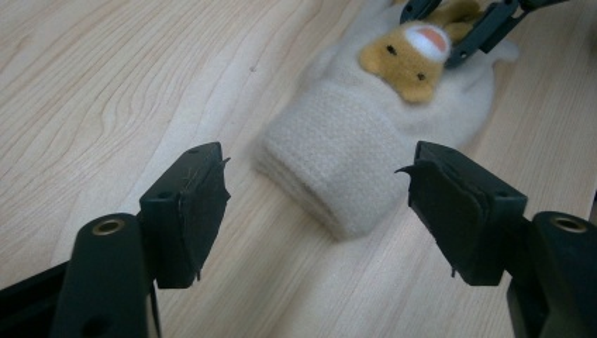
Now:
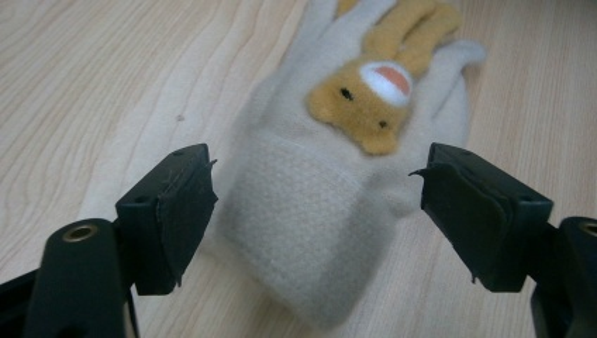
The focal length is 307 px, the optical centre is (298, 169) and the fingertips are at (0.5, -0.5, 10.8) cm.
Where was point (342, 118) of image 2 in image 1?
[386, 70]
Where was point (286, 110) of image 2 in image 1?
[343, 65]
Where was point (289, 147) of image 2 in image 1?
[344, 93]
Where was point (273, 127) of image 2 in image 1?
[333, 78]
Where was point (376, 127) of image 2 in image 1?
[415, 78]
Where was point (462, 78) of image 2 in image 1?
[492, 69]
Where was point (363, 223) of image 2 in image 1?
[393, 159]
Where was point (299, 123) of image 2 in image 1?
[352, 74]
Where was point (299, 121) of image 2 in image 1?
[352, 73]
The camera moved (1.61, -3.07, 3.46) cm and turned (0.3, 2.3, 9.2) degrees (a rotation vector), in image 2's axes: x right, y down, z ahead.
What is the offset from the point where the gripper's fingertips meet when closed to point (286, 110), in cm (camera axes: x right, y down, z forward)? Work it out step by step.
In image 1: (343, 65)
Lens distortion: small
Corrected for the turn = (343, 65) rotated by (-0.3, -2.3, -9.2) degrees = (314, 62)
Parallax in y = 62 - 110 = -48 px
Pixels from centre = 62 - 169 = -107 px
Depth = (focal length * move down - pixels from centre * move ahead) / parallax = (307 * (-3.07) - (-107) * 3.46) / (-48) = (-942.49 - (-370.22)) / (-48) = -572.27 / (-48) = 11.9 cm
Right of the camera = (x - centre x) * depth / focal length = (286 - 298) * 11.9 / 307 = -0.5 cm
Down from the camera = (y - centre y) * depth / focal length = (110 - 169) * 11.9 / 307 = -2.3 cm
Offset = (right, down, depth) - fingertips = (-0.5, -2.3, 11.9) - (0.5, -0.5, 10.8) = (-1.0, -1.8, 1.1) cm
Is that point where the fingertips would close? no
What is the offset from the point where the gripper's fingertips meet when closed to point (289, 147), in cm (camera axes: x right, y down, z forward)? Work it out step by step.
In image 1: (344, 93)
Lens distortion: small
Corrected for the turn = (344, 93) rotated by (-0.3, -2.3, -9.2) degrees = (319, 90)
Parallax in y = 90 - 147 = -57 px
Pixels from centre = 90 - 169 = -79 px
Depth = (focal length * move down - pixels from centre * move ahead) / parallax = (307 * (-3.07) - (-79) * 3.46) / (-57) = (-942.49 - (-273.34)) / (-57) = -669.15 / (-57) = 11.7 cm
Right of the camera = (x - centre x) * depth / focal length = (289 - 298) * 11.7 / 307 = -0.3 cm
Down from the camera = (y - centre y) * depth / focal length = (147 - 169) * 11.7 / 307 = -0.8 cm
Offset = (right, down, depth) - fingertips = (-0.3, -0.8, 11.7) - (0.5, -0.5, 10.8) = (-0.8, -0.3, 0.9) cm
Is that point where the fingertips would close? maybe
